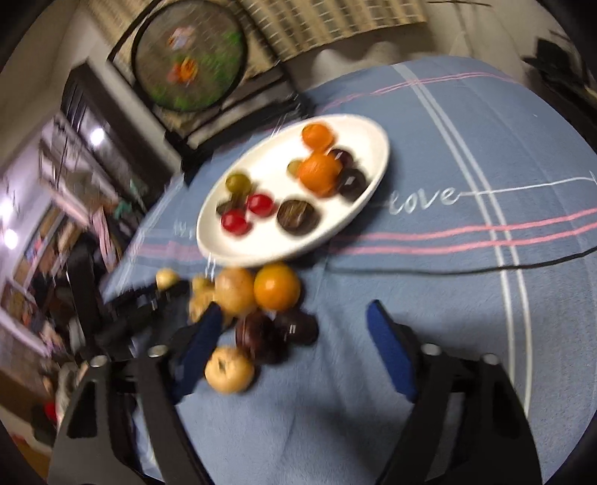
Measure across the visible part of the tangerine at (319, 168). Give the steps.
Actual size ≈ 4.0 cm
Endpoints: (312, 192), (324, 154)
Size in pixels = √((324 − 312)² + (192 − 154)²) = 40 px
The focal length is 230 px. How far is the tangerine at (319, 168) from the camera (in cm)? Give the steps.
Distance = focal length × actual size ÷ size in pixels = 230 × 4.0 ÷ 40 = 23.0 cm
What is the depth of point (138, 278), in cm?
36.7
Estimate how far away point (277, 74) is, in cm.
86.2
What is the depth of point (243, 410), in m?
0.143
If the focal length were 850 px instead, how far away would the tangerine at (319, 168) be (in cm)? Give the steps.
Distance = focal length × actual size ÷ size in pixels = 850 × 4.0 ÷ 40 = 85.0 cm
